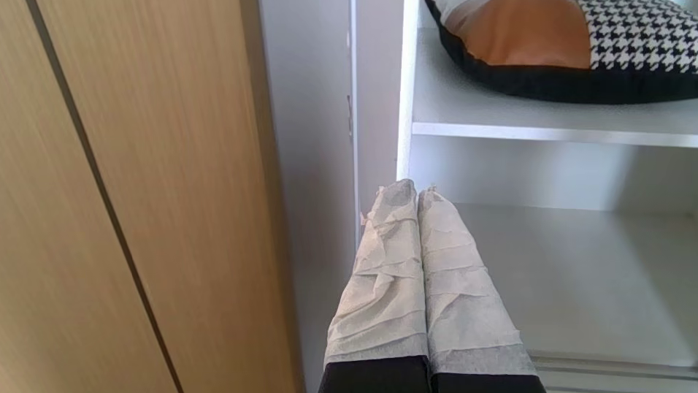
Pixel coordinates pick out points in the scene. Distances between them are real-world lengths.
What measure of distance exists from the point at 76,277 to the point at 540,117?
0.614m

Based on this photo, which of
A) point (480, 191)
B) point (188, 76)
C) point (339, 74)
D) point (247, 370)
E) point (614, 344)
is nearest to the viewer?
point (188, 76)

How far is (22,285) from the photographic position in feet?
1.810

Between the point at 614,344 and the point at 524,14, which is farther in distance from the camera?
the point at 614,344

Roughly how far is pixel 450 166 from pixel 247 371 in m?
0.774

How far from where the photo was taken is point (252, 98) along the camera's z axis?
401mm

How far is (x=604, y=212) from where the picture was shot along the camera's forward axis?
1202 millimetres

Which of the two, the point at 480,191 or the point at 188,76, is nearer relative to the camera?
the point at 188,76

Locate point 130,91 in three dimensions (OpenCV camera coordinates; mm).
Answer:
(-180, -87, 406)

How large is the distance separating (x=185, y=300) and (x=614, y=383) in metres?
0.749

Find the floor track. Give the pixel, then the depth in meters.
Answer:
(628, 378), 0.828 meters

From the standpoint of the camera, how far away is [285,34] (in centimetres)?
47.6

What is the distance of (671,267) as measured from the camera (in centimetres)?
102.8

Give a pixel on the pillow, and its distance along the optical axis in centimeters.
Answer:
[593, 31], 63.9 centimeters

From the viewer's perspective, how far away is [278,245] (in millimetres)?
505

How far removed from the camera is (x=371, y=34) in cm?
48.0

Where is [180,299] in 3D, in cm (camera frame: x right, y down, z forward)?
(-19.2, 11.9, 54.9)

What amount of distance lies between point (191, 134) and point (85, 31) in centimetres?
10.8

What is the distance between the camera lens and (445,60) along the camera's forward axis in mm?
804
